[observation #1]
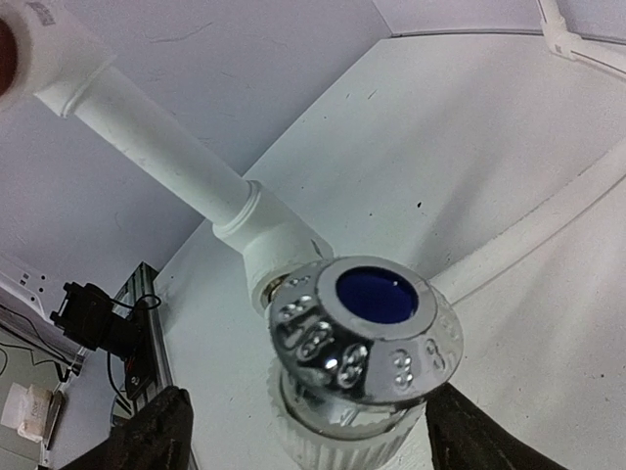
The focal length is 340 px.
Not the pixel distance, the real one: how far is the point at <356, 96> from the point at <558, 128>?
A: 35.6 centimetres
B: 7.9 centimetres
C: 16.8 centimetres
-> A
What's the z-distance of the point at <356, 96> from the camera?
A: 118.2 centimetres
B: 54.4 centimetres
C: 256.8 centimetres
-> B
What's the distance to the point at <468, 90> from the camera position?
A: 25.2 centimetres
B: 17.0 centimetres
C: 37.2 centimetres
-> C
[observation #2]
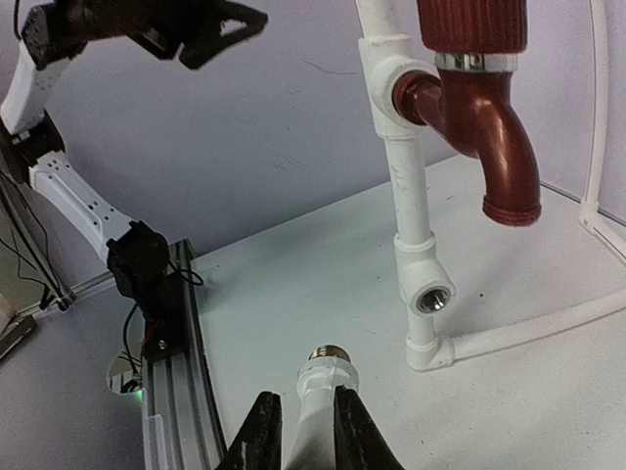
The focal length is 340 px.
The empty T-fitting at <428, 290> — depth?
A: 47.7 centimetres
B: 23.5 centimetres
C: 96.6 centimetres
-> B
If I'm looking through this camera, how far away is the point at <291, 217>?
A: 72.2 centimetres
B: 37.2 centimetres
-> A
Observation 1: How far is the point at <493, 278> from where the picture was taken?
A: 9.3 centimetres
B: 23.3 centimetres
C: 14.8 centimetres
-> B
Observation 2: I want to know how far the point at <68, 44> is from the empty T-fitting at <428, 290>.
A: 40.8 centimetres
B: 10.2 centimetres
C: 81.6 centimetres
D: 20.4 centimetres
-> A
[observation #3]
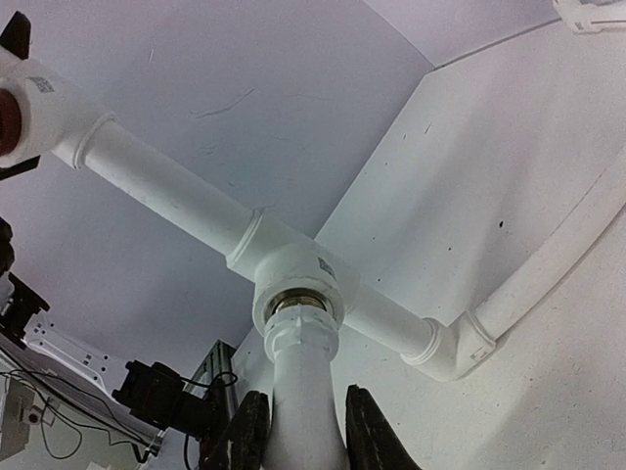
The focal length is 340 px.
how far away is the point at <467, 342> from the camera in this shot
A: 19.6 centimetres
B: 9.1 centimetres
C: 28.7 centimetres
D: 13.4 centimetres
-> A
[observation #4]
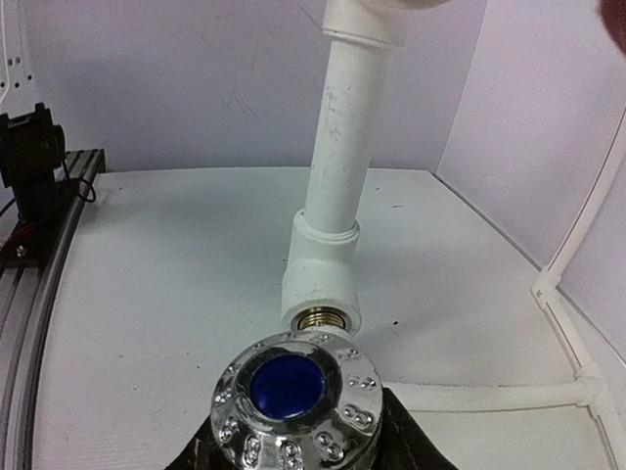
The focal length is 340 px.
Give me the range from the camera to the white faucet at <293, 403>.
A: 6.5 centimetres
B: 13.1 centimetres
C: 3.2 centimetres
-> A
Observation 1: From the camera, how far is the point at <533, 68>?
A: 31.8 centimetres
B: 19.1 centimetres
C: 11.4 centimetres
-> A
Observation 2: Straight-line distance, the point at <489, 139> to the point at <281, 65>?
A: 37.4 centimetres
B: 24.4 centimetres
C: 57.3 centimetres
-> C
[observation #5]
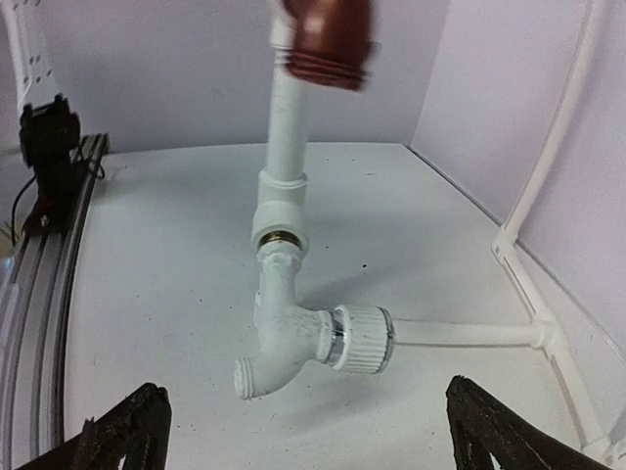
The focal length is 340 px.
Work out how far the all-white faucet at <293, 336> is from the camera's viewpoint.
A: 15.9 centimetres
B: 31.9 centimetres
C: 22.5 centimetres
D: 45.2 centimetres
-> A
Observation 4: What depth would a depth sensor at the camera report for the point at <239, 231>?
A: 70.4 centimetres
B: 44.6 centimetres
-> B
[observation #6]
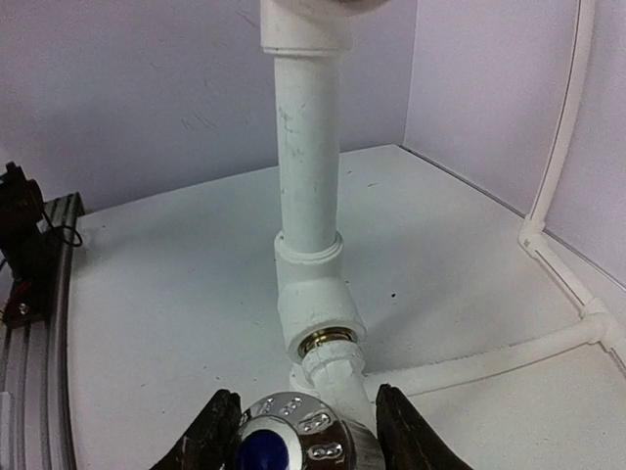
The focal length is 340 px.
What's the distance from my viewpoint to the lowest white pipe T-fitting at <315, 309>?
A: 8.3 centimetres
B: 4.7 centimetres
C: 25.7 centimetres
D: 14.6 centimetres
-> D
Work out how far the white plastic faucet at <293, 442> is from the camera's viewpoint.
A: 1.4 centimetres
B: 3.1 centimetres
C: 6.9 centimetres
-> C
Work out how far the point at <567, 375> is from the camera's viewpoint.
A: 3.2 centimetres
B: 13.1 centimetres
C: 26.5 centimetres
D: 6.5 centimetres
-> C
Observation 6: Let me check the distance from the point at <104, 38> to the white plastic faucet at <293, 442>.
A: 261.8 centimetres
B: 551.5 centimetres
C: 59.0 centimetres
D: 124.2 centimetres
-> C
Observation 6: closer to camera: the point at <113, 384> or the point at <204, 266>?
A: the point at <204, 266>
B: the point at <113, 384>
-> B
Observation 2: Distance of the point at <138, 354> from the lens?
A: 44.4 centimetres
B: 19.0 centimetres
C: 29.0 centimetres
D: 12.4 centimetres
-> A
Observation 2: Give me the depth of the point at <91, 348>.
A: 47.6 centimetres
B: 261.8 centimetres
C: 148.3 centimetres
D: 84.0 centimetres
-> A
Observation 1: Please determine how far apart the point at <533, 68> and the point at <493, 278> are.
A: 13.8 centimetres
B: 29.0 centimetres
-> B
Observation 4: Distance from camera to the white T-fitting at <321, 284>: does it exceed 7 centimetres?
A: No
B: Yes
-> B
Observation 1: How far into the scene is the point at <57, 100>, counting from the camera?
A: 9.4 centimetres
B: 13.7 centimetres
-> A
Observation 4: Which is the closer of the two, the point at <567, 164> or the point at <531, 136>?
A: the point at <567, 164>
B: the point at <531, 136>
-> A
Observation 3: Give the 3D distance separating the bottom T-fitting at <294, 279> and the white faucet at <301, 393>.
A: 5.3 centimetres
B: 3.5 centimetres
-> A
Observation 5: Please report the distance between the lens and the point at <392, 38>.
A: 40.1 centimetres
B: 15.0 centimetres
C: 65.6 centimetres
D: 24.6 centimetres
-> C
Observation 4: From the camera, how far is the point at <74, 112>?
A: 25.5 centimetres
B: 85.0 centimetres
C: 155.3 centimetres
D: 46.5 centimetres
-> D
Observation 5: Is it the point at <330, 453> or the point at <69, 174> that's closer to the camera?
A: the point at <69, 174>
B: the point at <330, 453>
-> B
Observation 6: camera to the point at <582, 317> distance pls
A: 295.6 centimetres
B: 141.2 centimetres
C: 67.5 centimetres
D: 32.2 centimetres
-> D
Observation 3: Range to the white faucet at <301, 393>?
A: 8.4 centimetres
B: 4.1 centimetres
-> A
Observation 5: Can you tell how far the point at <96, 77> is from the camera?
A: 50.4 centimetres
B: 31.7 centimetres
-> A
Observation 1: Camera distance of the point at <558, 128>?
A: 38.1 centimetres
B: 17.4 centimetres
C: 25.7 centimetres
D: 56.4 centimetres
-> C
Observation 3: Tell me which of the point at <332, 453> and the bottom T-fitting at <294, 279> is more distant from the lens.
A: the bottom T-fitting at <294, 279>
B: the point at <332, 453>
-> A
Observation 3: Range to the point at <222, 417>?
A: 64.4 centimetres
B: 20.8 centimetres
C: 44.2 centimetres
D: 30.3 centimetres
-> C
